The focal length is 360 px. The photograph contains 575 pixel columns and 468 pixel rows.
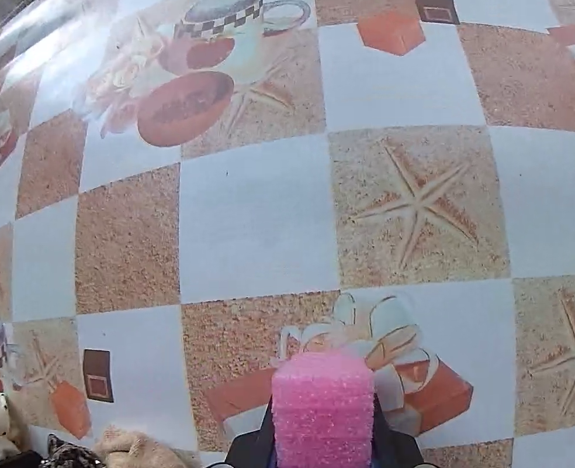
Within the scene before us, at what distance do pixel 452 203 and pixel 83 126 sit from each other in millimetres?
194

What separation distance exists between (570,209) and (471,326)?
6.7cm

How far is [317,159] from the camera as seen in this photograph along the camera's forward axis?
0.463 feet

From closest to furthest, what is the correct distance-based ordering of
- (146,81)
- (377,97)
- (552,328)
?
(552,328), (377,97), (146,81)

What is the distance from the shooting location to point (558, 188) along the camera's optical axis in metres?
0.12

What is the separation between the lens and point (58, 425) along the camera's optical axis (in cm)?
14.9

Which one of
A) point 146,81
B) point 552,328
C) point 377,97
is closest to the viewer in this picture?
point 552,328

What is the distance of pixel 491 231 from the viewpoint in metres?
0.12

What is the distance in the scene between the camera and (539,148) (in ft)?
0.40

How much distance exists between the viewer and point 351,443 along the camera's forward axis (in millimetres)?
79

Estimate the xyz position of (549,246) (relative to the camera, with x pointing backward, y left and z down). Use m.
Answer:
(-0.113, -0.100, 0.000)

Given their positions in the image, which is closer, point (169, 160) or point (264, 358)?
point (264, 358)

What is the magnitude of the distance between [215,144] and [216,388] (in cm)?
10.2

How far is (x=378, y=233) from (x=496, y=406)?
0.08 m

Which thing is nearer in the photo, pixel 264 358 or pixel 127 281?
pixel 264 358

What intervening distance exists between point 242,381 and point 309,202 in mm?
74

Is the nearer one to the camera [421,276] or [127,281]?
[421,276]

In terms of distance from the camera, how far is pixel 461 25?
14.0cm

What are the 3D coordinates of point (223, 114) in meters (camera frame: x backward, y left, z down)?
(-0.156, 0.029, -0.054)

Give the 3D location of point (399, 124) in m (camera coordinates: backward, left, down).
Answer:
(-0.137, -0.043, -0.046)

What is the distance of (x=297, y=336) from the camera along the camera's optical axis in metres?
0.13

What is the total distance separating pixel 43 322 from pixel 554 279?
24.5 centimetres

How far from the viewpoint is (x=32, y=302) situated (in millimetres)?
167
